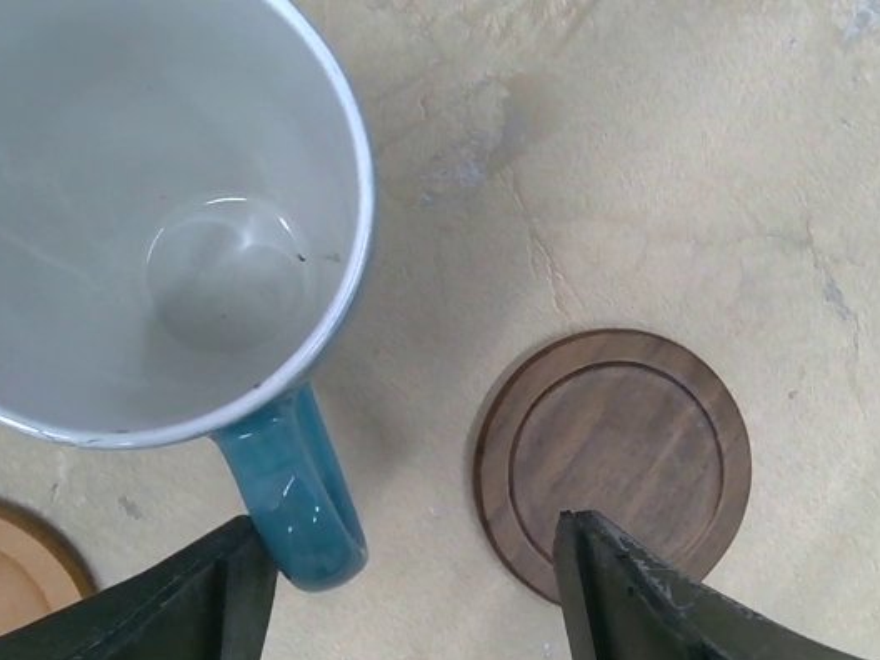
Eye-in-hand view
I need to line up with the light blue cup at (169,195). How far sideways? 2.6 inches left.
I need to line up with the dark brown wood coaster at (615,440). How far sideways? 2.3 inches right.
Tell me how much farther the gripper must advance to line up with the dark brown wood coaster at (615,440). ~2.4 inches.
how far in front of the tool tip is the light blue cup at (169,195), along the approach ~3.2 inches.
